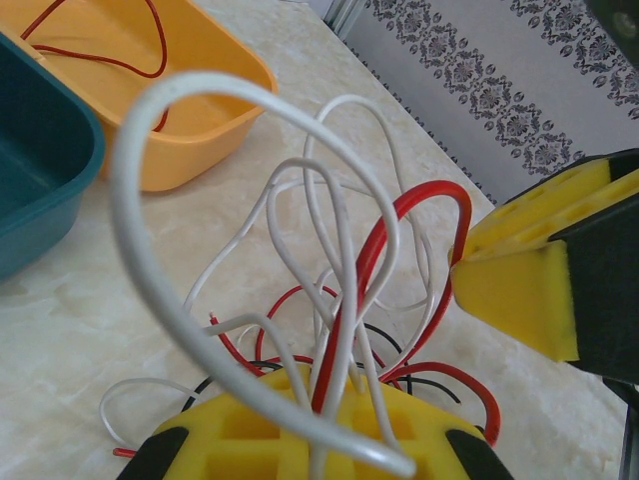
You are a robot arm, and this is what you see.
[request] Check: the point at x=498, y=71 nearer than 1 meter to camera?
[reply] yep
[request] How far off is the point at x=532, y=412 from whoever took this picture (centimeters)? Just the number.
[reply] 34.6
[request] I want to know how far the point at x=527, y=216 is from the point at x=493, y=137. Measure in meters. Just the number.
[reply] 0.537
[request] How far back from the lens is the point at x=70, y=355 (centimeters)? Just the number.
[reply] 20.0
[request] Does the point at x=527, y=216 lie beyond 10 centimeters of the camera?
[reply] yep
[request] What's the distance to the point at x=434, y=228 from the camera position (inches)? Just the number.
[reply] 17.4
